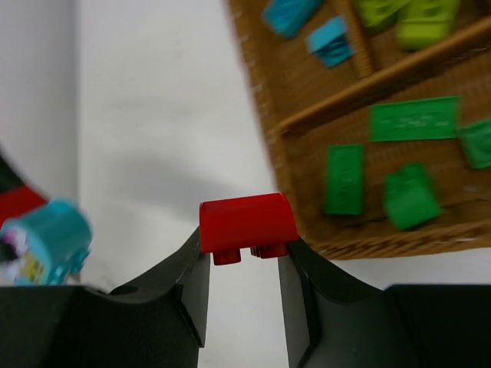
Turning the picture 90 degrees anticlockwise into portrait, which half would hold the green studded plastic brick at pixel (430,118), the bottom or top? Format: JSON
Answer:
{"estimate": "top"}
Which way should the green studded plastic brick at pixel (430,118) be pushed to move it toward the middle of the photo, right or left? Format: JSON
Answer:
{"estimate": "left"}
